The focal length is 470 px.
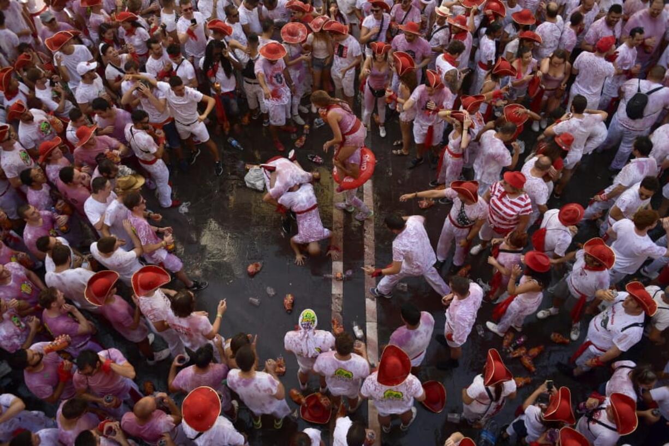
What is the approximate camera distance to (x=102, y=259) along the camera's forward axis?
614cm

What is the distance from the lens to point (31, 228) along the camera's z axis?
6.49 meters

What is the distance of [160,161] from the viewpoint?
790cm

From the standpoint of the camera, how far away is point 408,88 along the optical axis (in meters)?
8.52

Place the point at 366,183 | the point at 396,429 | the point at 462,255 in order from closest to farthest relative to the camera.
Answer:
the point at 396,429, the point at 462,255, the point at 366,183

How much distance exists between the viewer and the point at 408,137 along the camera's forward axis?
923 cm

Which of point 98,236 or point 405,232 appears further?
point 98,236

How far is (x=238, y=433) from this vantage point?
488 cm

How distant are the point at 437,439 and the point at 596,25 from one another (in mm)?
8578

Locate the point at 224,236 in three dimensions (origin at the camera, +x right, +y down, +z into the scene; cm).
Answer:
(-194, 23, 831)

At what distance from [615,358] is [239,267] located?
5735mm

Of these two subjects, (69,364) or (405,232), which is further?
(405,232)

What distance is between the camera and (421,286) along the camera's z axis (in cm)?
755

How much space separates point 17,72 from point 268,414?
794 centimetres

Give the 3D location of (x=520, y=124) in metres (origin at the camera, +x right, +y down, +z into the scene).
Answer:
(3.05, -1.61, 7.75)

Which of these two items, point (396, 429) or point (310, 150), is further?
point (310, 150)

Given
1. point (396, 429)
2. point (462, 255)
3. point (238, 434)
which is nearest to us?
point (238, 434)

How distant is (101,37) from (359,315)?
7.83 meters

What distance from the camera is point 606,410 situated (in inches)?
192

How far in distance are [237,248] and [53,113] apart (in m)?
4.26

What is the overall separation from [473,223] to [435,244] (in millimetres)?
1374

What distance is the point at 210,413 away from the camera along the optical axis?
4.43 meters

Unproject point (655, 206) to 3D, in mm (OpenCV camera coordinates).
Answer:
(5798, -306, 8555)
